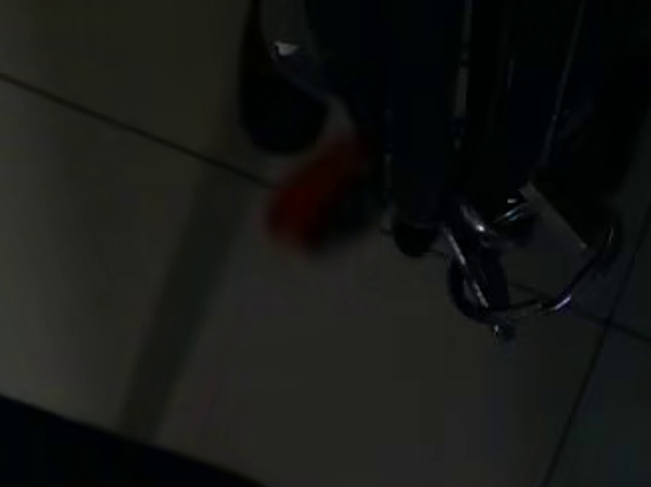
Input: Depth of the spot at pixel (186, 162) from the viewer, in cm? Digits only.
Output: 66.3
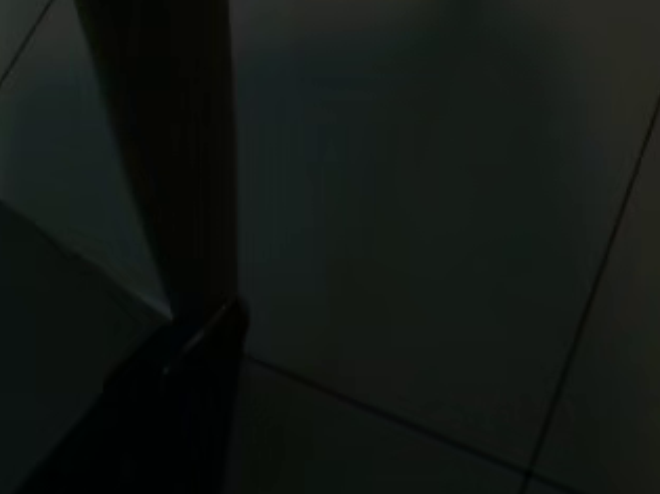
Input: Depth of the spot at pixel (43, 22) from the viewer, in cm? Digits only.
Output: 85.0
